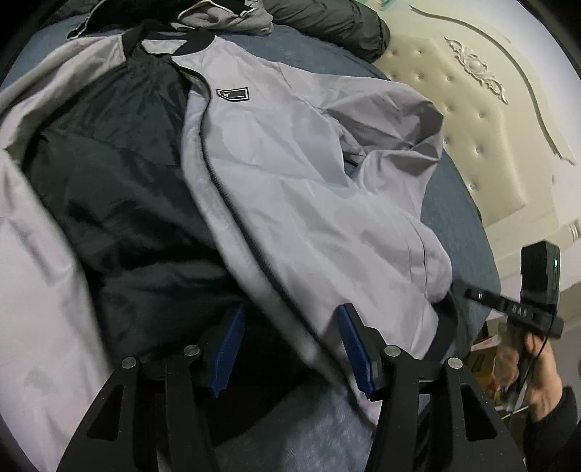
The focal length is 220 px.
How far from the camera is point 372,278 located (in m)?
0.135

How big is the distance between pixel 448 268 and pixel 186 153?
26.5cm

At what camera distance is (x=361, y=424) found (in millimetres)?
148

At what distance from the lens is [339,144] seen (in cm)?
24.6

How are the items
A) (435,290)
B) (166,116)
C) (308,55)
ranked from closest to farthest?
(166,116) < (435,290) < (308,55)

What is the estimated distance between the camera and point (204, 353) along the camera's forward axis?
0.237ft

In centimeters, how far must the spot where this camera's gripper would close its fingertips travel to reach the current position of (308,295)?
2.1

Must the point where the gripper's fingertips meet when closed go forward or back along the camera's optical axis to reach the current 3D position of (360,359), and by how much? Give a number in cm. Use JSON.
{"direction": "back", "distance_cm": 5.5}

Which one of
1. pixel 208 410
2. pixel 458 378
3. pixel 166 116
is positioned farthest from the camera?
pixel 166 116

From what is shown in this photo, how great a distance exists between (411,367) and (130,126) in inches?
10.35

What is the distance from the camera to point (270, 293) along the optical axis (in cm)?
11.6

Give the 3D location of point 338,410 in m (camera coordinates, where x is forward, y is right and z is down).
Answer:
(0.147, 0.040, 0.136)

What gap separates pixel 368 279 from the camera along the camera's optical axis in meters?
0.134

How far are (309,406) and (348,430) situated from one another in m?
0.054

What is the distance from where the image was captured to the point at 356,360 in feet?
0.263

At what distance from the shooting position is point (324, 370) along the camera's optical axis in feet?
0.398

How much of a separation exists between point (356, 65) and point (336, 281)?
35.03 inches

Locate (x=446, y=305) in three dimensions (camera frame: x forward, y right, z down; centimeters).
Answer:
(20.8, 18.0, 6.7)

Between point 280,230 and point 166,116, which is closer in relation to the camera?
point 280,230

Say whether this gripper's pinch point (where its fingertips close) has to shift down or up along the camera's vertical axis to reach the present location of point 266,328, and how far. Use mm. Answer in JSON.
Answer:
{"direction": "down", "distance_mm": 21}

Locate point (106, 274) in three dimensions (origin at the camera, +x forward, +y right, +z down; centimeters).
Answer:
(10.3, -11.5, 1.7)

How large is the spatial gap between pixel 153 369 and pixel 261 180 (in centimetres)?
11.4

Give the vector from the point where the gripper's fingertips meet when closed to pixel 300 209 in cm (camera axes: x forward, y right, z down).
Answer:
(0.1, 0.6, -5.7)

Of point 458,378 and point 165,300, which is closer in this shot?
point 458,378

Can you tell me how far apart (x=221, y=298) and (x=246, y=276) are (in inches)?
1.47

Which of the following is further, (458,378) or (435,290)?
(435,290)

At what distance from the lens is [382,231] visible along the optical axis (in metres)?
0.153
